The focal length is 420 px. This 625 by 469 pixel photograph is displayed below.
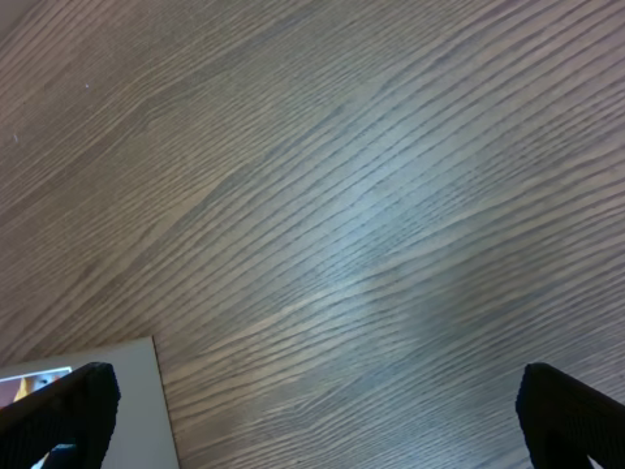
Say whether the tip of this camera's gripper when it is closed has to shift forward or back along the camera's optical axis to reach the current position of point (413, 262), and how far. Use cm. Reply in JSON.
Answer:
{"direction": "forward", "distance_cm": 22.3}

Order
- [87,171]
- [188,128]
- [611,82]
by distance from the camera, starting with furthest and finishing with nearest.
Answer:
[87,171] > [188,128] > [611,82]

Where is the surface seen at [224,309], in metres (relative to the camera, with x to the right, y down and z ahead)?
(-0.074, 0.063, 0.356)

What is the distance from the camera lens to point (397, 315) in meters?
0.320

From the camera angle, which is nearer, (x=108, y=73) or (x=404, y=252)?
(x=404, y=252)

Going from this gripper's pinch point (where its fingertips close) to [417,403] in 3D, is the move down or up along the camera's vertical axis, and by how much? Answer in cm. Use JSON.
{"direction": "down", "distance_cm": 9.2}

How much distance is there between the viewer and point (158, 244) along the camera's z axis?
14.65 inches

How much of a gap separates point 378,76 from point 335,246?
0.446 ft

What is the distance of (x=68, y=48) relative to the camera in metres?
0.397

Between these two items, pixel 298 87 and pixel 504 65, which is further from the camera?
pixel 298 87

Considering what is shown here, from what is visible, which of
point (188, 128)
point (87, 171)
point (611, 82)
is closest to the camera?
point (611, 82)

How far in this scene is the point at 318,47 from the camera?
0.337 m

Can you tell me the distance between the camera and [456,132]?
31.1 cm

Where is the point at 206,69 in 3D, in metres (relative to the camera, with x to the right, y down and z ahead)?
(-0.091, -0.142, 0.361)

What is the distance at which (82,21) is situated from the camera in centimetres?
39.3

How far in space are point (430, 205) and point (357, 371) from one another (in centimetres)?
13.9

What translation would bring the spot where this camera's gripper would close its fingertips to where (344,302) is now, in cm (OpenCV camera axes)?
(2.5, 1.9, 23.6)

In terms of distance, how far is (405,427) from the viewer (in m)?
0.319

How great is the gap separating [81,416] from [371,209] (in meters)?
0.266

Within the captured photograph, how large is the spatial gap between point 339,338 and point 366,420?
6.6 cm

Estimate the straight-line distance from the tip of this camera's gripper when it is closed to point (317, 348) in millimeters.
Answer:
247

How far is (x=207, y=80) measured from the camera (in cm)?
36.1

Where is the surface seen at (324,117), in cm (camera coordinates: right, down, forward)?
(1.0, -9.3, 33.6)

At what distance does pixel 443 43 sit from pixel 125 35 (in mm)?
279

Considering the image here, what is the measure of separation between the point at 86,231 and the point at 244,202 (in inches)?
6.30

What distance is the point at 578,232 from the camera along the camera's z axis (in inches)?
11.43

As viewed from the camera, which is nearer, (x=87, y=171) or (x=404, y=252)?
(x=404, y=252)
